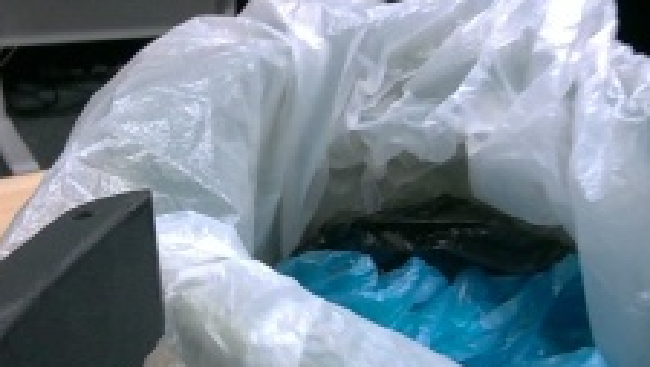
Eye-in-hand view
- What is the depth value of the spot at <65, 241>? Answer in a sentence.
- The spot at <65, 241> appears at a camera distance of 7.8 centimeters.
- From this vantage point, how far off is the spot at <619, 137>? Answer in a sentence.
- The spot at <619, 137> appears at a camera distance of 21.8 centimeters.
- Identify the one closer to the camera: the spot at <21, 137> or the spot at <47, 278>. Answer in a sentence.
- Looking at the spot at <21, 137> and the spot at <47, 278>, the camera sits closer to the spot at <47, 278>.
